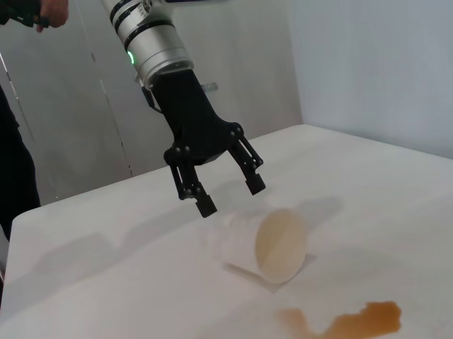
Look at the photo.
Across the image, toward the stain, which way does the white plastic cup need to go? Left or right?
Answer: right
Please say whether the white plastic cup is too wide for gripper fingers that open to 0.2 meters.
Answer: No
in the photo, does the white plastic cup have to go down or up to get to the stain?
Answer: down
